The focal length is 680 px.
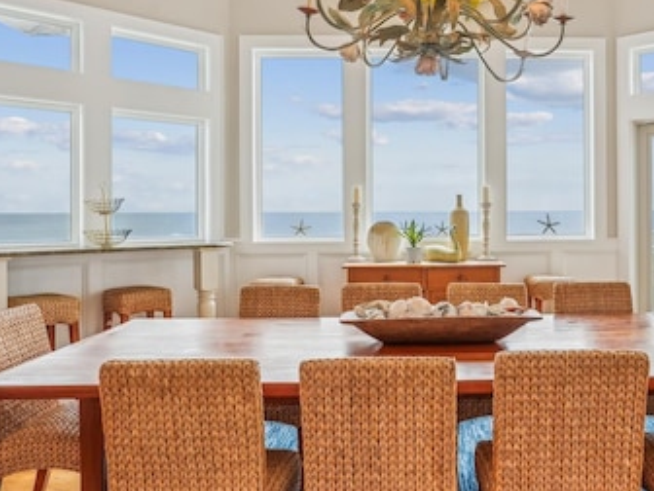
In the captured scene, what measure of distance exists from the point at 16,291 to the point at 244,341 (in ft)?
8.18

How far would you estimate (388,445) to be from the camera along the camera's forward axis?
5.75 ft

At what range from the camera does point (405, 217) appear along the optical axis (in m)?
5.52

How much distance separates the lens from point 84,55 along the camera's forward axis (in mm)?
4984

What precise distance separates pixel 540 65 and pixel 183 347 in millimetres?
3996

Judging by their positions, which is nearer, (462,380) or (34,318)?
(462,380)

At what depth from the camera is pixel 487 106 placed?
5359 millimetres

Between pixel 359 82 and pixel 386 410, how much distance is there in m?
4.12

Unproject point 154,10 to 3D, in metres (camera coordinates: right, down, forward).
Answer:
(-1.24, -1.74, 5.23)

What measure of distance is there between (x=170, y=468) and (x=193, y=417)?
6.2 inches

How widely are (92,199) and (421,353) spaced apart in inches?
135

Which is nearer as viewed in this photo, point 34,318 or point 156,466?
point 156,466

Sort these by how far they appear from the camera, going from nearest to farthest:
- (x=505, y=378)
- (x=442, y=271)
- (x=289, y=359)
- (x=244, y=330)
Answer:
(x=505, y=378) → (x=289, y=359) → (x=244, y=330) → (x=442, y=271)

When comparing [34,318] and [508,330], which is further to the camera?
[34,318]

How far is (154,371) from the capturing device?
5.92 feet

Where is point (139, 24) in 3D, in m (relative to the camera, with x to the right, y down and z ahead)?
(-1.32, -1.61, 5.16)

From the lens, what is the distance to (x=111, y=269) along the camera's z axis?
16.4 ft

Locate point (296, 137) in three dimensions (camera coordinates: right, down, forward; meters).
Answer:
(-0.22, -0.88, 5.62)

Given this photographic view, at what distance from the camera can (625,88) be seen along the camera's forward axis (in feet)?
16.5

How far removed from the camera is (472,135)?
17.9 feet

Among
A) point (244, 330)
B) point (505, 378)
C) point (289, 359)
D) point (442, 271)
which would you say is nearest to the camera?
point (505, 378)

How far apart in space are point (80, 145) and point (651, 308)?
14.5 feet

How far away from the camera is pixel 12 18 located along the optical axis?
4.79 meters
